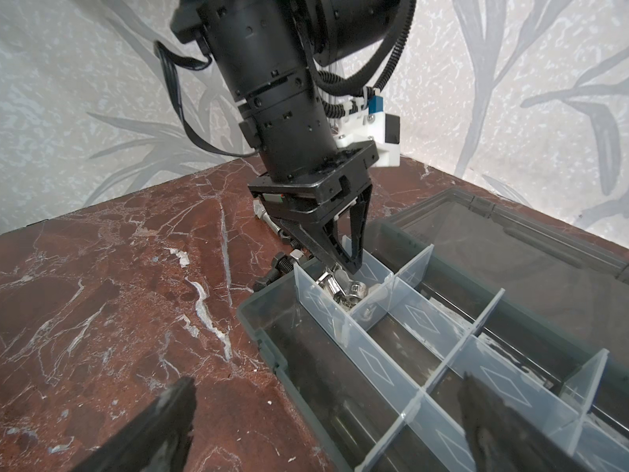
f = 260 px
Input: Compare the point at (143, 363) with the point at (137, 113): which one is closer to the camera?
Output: point at (143, 363)
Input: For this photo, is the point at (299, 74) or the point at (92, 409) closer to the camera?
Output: point at (299, 74)
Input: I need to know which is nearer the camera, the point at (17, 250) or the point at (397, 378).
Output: point at (397, 378)
